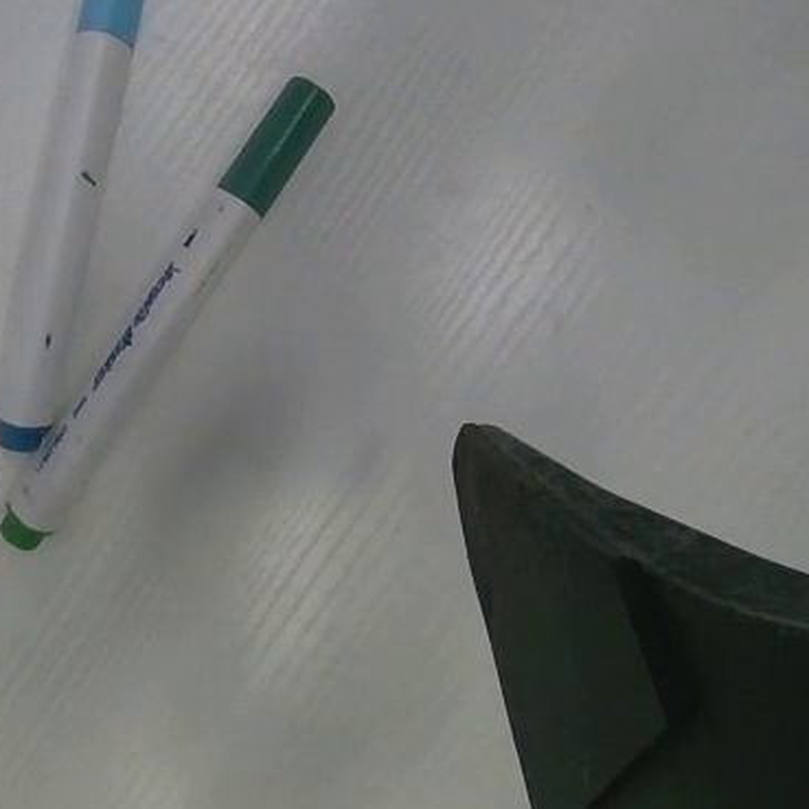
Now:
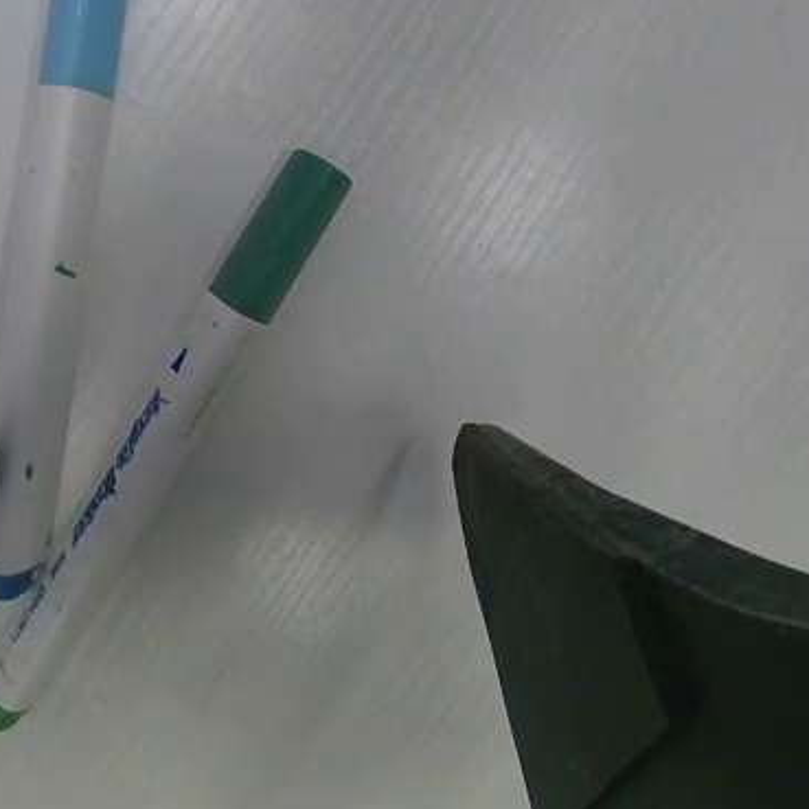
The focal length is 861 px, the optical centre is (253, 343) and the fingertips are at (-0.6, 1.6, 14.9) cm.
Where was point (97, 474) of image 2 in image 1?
[115, 334]
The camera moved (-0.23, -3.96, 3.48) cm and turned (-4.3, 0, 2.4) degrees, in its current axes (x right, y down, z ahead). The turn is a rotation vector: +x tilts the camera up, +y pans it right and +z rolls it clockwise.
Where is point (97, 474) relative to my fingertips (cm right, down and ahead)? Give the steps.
Same point in image 1: (115, 334)
Lens distortion: small
With the camera's turn undone = (115, 334) rotated by (4.3, 0, -2.4) degrees = (113, 275)
Shift in y = 275 - 474 = -199 px
Pixels from centre = 275 - 343 = -68 px
Depth = (focal length * move down - pixels from centre * move ahead) / shift = (861 * (-3.96) - (-68) * 3.48) / (-199) = (-3409.56 - (-236.64)) / (-199) = -3172.92 / (-199) = 15.9 cm
Right of the camera = (x - centre x) * depth / focal length = (97 - 253) * 15.9 / 861 = -2.9 cm
Down from the camera = (y - centre y) * depth / focal length = (474 - 343) * 15.9 / 861 = 2.4 cm
Offset = (right, down, depth) - fingertips = (-2.9, 2.4, 15.9) - (-0.6, 1.6, 14.9) = (-2.3, 0.8, 1.0) cm
Between the fingers? maybe
